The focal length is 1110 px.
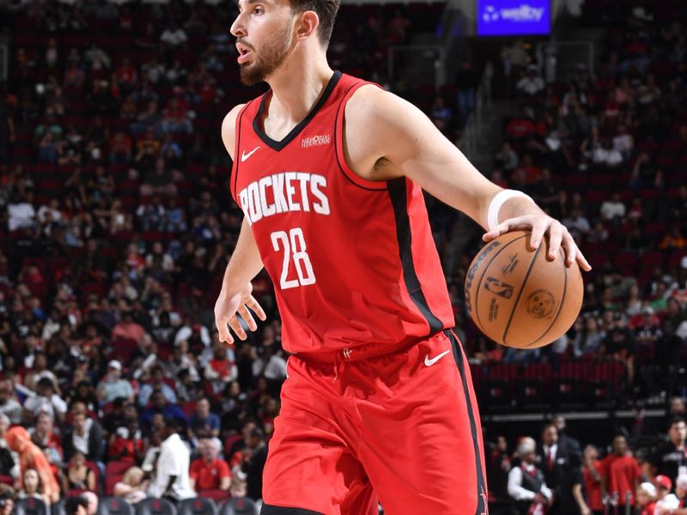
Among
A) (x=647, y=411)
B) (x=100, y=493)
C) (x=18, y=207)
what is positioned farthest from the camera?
(x=18, y=207)

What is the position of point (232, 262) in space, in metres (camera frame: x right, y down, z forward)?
(-0.41, 0.02, 4.07)

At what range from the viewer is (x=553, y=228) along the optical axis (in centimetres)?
273

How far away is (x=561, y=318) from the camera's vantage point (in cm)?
294

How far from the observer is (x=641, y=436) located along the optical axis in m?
12.4

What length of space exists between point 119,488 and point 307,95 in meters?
7.50

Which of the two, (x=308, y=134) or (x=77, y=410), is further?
(x=77, y=410)

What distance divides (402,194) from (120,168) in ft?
50.0

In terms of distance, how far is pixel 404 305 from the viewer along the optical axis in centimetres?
329

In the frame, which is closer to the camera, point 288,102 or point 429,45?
point 288,102

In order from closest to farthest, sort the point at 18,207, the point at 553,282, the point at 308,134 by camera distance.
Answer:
the point at 553,282 < the point at 308,134 < the point at 18,207

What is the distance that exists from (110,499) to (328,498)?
6.56 metres

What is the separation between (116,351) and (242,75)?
11.1 meters

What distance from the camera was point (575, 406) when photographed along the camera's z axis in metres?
13.5

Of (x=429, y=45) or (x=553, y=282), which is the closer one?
(x=553, y=282)

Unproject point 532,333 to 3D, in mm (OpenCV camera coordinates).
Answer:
(510, 205, 2986)

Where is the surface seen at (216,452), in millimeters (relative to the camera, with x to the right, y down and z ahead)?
(-1275, 1967, 11164)

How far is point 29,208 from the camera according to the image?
16797mm

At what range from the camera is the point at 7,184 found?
674 inches

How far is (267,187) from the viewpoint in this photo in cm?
340

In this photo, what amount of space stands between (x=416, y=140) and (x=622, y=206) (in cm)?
1418

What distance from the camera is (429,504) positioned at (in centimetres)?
318

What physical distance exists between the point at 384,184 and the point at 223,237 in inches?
535
